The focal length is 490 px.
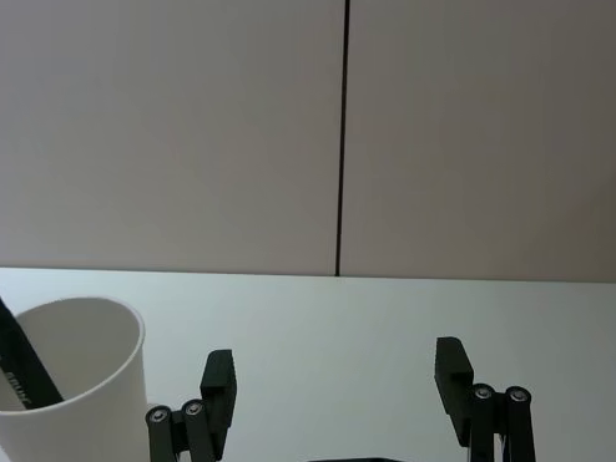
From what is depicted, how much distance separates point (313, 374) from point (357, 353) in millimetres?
44

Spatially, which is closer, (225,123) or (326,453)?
(326,453)

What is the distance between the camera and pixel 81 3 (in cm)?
39.2

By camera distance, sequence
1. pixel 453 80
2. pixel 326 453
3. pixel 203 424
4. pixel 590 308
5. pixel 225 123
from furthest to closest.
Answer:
1. pixel 590 308
2. pixel 225 123
3. pixel 453 80
4. pixel 326 453
5. pixel 203 424

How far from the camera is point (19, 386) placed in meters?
0.272

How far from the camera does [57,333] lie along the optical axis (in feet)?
1.000

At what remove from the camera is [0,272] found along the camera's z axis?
522 mm

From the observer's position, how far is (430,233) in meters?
0.490

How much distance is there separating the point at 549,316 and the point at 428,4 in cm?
30.6

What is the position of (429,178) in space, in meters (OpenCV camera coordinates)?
(0.115, -0.050, 0.460)

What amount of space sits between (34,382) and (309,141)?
0.282 m

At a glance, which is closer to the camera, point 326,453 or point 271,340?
point 326,453

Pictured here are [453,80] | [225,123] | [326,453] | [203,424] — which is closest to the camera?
[203,424]

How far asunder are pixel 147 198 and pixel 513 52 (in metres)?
0.358

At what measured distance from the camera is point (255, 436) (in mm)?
354

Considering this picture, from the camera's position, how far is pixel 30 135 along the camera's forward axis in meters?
0.454

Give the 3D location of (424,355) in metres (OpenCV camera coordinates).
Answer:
(0.100, 0.107, 0.421)

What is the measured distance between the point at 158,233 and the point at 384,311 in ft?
0.784

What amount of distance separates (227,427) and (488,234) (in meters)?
0.392

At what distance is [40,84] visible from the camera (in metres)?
0.428

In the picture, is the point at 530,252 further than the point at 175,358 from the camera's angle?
Yes

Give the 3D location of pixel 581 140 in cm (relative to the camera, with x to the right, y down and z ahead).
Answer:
(24.8, -8.2, 43.1)

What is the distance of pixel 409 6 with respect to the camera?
0.383 metres
